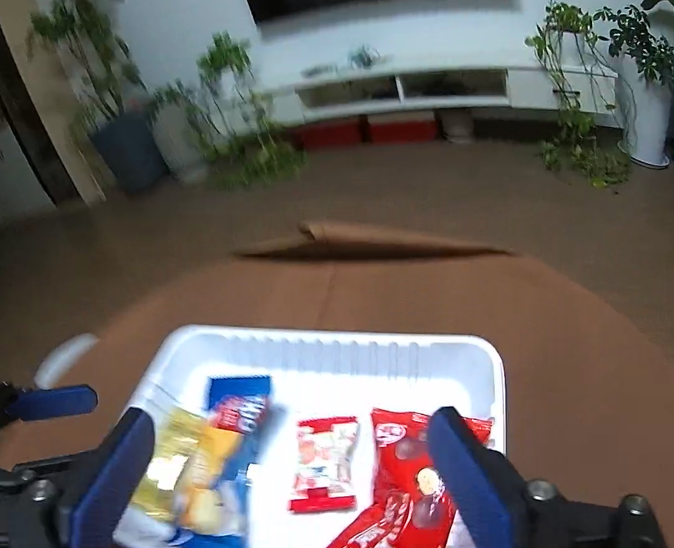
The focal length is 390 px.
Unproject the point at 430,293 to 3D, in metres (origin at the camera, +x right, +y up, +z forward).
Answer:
(0.080, -0.016, 0.322)

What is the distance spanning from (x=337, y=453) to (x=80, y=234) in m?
2.29

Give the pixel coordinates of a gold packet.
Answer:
[170, 468]

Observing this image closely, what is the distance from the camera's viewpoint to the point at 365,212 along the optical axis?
53.23 inches

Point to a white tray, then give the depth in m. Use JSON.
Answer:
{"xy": [489, 362], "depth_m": 0.227}

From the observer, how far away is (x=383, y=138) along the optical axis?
176.4 cm

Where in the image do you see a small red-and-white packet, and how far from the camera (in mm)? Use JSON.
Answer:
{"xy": [327, 462], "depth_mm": 217}

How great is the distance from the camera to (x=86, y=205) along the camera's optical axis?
2.30 meters

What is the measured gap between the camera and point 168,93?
1.71 metres

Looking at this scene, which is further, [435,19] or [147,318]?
[435,19]

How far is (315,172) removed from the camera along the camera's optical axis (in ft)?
5.56

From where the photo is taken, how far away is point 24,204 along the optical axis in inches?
95.95

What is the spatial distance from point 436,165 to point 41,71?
8.423 feet

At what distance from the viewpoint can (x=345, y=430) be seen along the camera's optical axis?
233mm

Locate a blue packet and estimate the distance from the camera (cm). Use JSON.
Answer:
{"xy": [227, 474], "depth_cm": 20.6}

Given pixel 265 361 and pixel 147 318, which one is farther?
pixel 147 318

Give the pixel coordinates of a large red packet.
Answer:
(401,524)

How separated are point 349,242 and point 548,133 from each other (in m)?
1.69

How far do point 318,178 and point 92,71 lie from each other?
1593 mm

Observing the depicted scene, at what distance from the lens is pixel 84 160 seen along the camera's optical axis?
2.20 meters

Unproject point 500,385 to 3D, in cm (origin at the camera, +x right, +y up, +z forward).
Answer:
(10.1, -6.5, 21.2)
